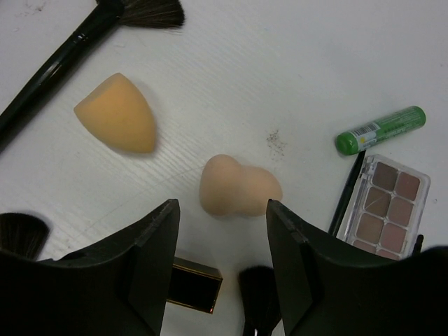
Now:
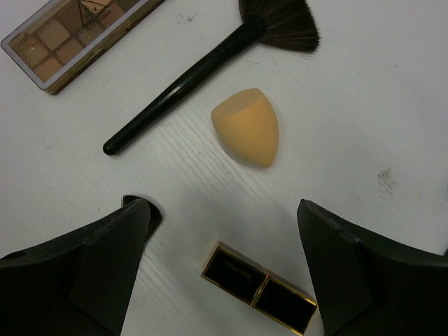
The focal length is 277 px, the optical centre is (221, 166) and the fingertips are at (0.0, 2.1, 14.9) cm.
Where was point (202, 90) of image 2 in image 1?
[69, 85]
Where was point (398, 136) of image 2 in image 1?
[280, 97]
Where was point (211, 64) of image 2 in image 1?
[70, 55]
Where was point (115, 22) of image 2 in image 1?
out of view
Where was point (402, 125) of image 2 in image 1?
[281, 86]
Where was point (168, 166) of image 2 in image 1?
[47, 173]
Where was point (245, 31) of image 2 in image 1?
[100, 13]
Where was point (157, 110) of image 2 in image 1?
[17, 114]
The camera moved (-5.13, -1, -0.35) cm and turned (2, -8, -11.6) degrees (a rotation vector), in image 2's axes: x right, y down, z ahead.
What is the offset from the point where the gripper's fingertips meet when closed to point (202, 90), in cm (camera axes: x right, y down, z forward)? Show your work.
Same point in image 1: (69, 85)
Lens distortion: small
With the camera's turn undone = (69, 85) rotated by (-2, 8, 11.6) degrees = (134, 77)
Parallax in x = 134 - 202 = -68 px
Pixels from centre = 134 - 221 = -87 px
Depth = (focal length * move right - pixels from centre * move ahead) / parallax = (277 * (-5.13) - (-87) * (-0.35)) / (-68) = (-1421.01 - 30.45) / (-68) = -1451.46 / (-68) = 21.3 cm
Right of the camera = (x - centre x) * depth / focal length = (202 - 221) * 21.3 / 277 = -1.5 cm
Down from the camera = (y - centre y) * depth / focal length = (90 - 166) * 21.3 / 277 = -5.8 cm
Offset = (right, down, depth) - fingertips = (-1.5, -5.8, 21.3) - (0.0, 2.1, 14.9) = (-1.5, -7.9, 6.4) cm
Between the fingers? no
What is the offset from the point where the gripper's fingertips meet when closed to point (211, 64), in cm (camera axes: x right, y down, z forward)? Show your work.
Same point in image 1: (70, 55)
Lens distortion: small
With the camera's turn undone = (70, 55) rotated by (-2, 8, 11.6) degrees = (140, 50)
Parallax in x = 140 - 211 = -71 px
Pixels from centre = 140 - 221 = -81 px
Depth = (focal length * move right - pixels from centre * move ahead) / parallax = (277 * (-5.13) - (-81) * (-0.35)) / (-71) = (-1421.01 - 28.35) / (-71) = -1449.36 / (-71) = 20.4 cm
Right of the camera = (x - centre x) * depth / focal length = (211 - 221) * 20.4 / 277 = -0.7 cm
Down from the camera = (y - centre y) * depth / focal length = (64 - 166) * 20.4 / 277 = -7.5 cm
Offset = (right, down, depth) - fingertips = (-0.7, -7.5, 20.4) - (0.0, 2.1, 14.9) = (-0.7, -9.6, 5.5) cm
Between the fingers? no
